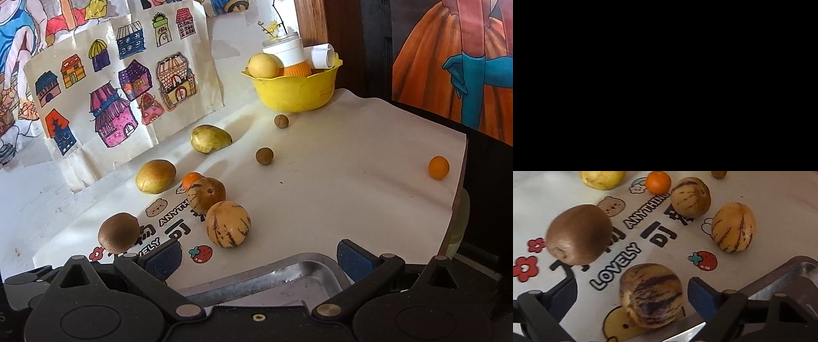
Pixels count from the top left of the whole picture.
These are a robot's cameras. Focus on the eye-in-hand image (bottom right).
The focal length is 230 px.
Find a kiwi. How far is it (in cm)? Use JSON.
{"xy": [580, 238], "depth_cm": 18.8}
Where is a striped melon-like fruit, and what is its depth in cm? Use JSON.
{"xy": [650, 300], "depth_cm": 14.6}
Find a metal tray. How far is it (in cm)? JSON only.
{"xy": [815, 288], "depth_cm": 19.6}
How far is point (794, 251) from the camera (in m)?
0.24
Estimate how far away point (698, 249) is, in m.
0.24
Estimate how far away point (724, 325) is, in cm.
7.0
